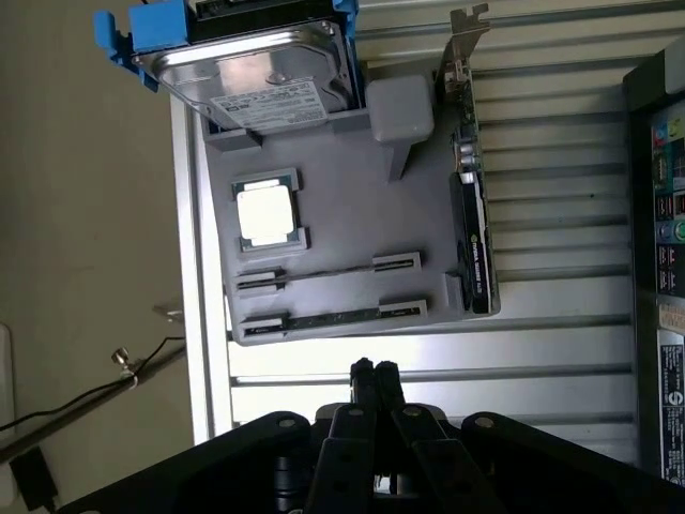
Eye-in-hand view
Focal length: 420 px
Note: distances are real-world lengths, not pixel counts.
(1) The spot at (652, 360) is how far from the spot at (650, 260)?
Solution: About 2.9 in
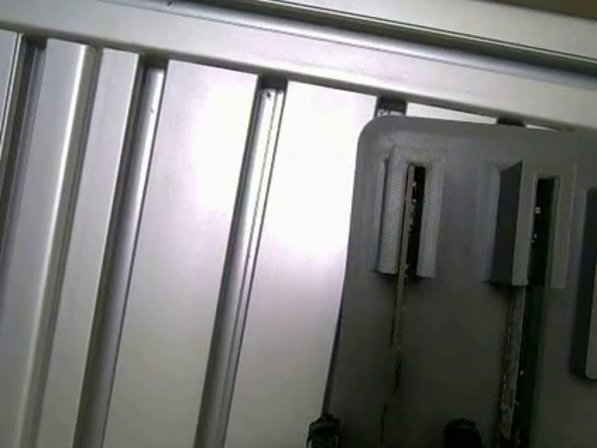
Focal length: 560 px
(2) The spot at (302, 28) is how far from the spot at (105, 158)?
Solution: About 3.0 in
